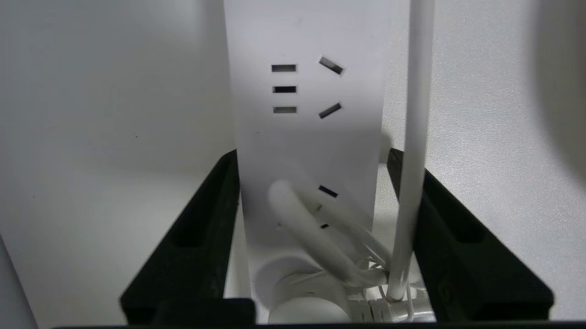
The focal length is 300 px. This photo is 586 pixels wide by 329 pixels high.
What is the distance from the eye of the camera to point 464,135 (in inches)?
5.06

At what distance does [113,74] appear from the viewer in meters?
0.128

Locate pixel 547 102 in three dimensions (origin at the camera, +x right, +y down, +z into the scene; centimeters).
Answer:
(10.7, -2.5, 12.2)

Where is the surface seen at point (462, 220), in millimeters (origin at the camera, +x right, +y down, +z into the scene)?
(52, 18, 88)

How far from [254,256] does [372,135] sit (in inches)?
2.59

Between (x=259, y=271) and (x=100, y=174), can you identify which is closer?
(x=259, y=271)

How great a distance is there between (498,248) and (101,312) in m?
0.214

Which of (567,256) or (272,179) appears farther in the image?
(567,256)

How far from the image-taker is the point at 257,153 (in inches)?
4.03

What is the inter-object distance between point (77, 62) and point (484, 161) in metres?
0.185

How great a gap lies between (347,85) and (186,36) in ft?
0.238

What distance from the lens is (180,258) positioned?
7.5 cm

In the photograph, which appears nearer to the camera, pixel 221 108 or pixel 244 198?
pixel 244 198

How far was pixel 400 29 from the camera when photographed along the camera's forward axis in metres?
0.114

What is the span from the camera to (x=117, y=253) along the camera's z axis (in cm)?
16.4

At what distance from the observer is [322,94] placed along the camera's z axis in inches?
3.69

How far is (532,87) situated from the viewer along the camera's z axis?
120 mm

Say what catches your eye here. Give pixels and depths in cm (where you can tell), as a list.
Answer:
- cord (414, 136)
- strip (307, 92): 9.4 cm
